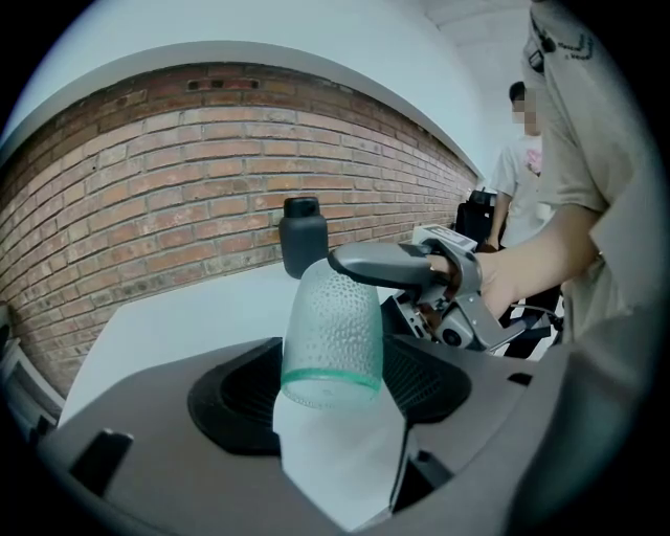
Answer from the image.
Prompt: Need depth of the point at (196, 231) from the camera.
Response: Approximately 14.8 inches.

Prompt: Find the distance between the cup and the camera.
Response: Approximately 3.2 inches.

